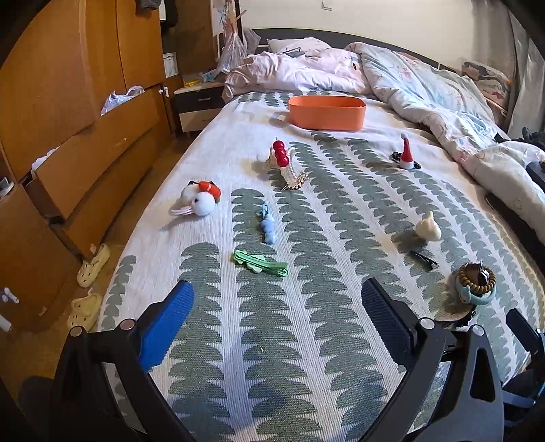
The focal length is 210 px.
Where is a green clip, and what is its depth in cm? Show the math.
Location: (256, 263)
Endpoints: (233, 257), (287, 271)
Size in the image = sqrt((287 - 233)^2 + (271 - 257)^2) = 56 px
Real size ≈ 5.8 cm
Distance = focal length * real size / size in the image = 210 * 5.8 / 56 = 21.8 cm
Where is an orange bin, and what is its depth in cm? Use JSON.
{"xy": [324, 112], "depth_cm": 44.1}
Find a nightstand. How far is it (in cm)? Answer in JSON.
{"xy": [197, 105], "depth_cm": 132.1}
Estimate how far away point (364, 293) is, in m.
0.105
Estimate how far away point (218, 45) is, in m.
1.199
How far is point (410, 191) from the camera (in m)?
0.278
